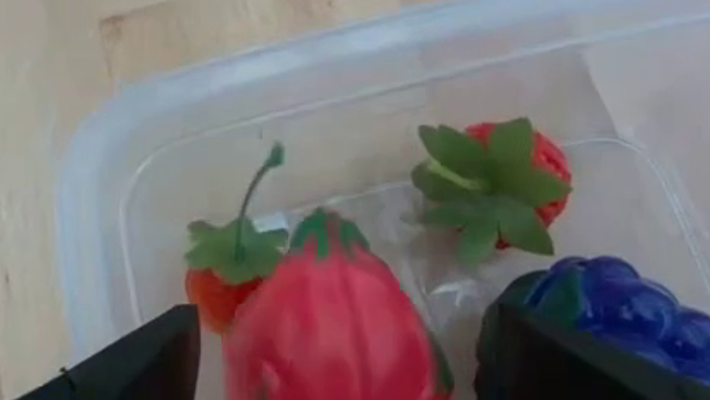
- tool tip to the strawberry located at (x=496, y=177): 0.049 m
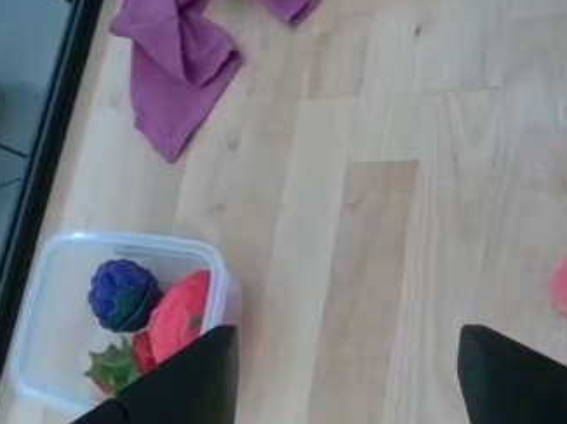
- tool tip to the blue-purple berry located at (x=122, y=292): 0.298 m
